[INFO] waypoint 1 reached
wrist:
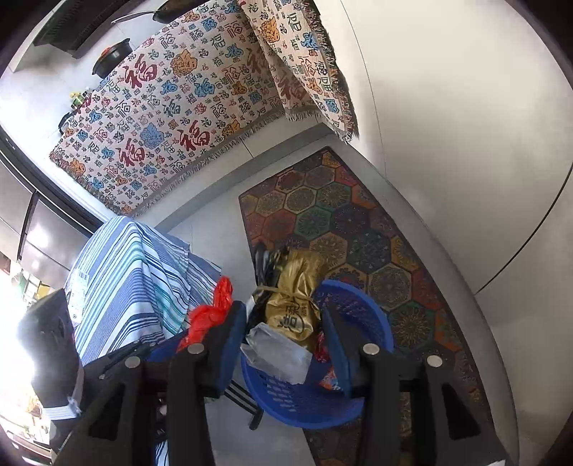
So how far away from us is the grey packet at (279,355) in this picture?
About 107mm.
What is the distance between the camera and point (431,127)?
About 248mm.
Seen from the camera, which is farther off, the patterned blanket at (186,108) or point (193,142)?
Point (193,142).
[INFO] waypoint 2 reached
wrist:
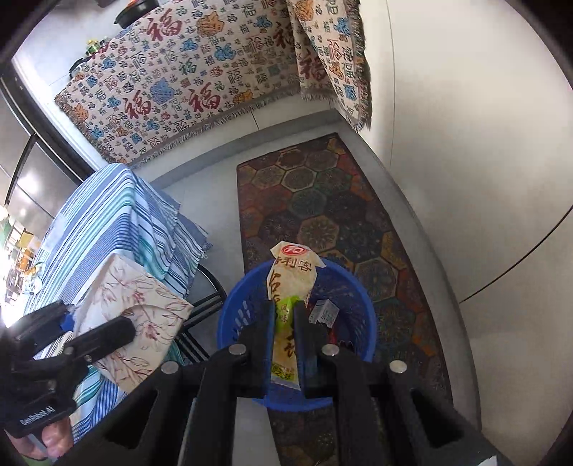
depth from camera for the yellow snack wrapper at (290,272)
About 133mm.
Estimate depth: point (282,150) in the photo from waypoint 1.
About 886mm.
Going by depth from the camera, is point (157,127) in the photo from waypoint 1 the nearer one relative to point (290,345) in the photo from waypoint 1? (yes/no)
No.
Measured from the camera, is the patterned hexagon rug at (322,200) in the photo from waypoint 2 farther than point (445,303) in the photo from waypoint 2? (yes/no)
Yes.
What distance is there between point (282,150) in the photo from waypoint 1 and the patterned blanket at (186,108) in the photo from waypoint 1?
About 445mm.
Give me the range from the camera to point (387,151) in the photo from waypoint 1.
About 454mm.
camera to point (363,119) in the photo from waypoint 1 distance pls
About 466mm.
